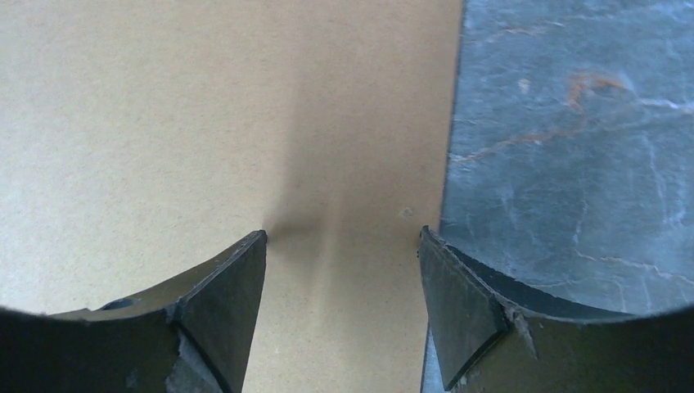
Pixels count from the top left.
Camera distance of point column 502, row 304 (m)?
0.073m

I'd like the distance from the camera to point column 634, row 327. Measure in m.
0.041m

Taking depth into account, what's the distance between point column 502, row 304 and point column 583, row 56 (m)?
0.104m

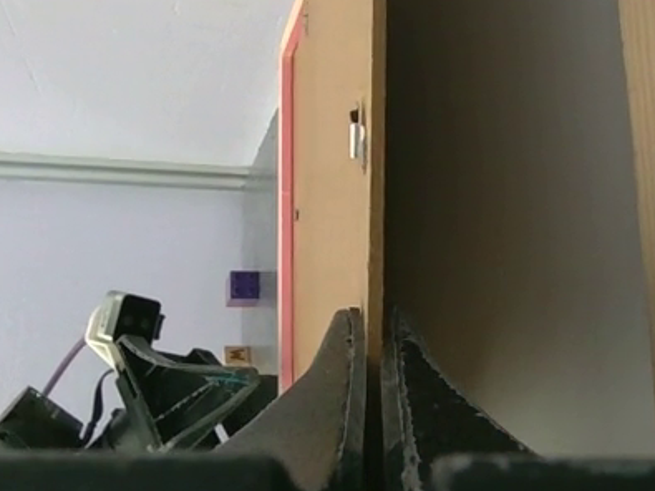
Camera distance of point column 584, row 80 (m)?
0.182m

I'd like the distance from the camera to point column 627, row 153. Measure in m.
0.163m

Taking depth into account, what's the distance between point column 456, row 25 and point column 214, row 24 (m)?
0.382m

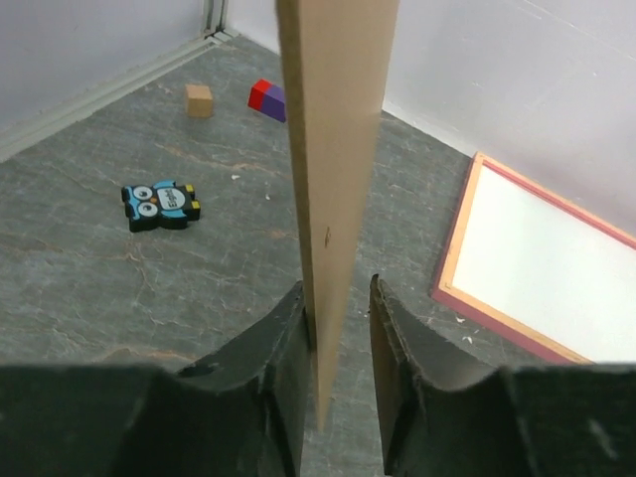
Camera distance of point column 50, row 213 (m)?
0.422m

I'd like the distance from the camera to point column 622, row 21. Measure in m.
0.558m

Taking depth into account, what's the distance between point column 50, row 213 and point column 391, row 345 (m)?
0.431m

